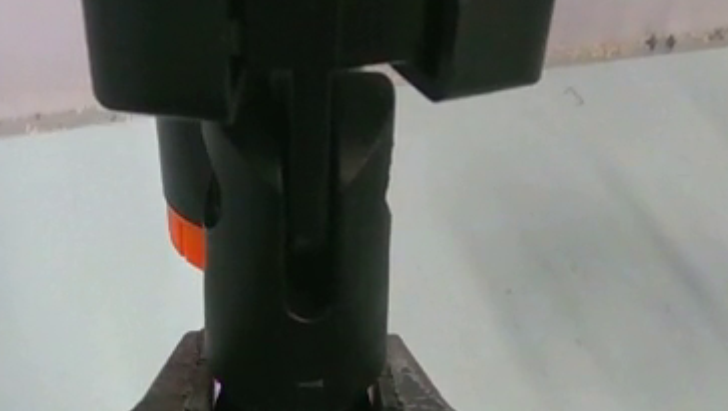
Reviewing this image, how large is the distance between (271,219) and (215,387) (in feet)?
0.10

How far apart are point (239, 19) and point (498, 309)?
0.29 m

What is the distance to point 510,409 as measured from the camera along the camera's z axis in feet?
1.08

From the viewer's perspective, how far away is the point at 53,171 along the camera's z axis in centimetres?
38.5

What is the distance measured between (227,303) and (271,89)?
0.092 ft

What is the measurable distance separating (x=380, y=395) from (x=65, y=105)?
1.154 feet

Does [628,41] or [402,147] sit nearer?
[402,147]

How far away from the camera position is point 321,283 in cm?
10.1

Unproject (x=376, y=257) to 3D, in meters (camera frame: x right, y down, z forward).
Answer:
(0.001, 0.006, 0.105)

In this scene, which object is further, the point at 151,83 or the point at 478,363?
the point at 478,363

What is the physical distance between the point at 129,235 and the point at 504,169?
180 mm

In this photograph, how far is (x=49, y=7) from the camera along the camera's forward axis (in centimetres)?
38.5

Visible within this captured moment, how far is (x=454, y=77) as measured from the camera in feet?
0.29

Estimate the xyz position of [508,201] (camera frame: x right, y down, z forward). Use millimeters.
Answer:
(67, -1, 408)

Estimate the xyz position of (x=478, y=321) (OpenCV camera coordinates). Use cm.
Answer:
(4.6, 4.8, 35.7)

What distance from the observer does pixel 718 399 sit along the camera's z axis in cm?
34.4

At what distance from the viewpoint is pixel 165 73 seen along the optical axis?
8.3cm

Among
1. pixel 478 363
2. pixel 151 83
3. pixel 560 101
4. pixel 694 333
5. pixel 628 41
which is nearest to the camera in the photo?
pixel 151 83

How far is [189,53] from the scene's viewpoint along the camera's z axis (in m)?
0.08

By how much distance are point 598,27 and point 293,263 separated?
1.487 ft

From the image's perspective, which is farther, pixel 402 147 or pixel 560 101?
pixel 560 101

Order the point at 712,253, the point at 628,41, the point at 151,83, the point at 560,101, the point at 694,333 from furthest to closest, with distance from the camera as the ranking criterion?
the point at 628,41 > the point at 560,101 > the point at 712,253 > the point at 694,333 > the point at 151,83

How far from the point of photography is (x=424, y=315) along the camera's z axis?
355mm
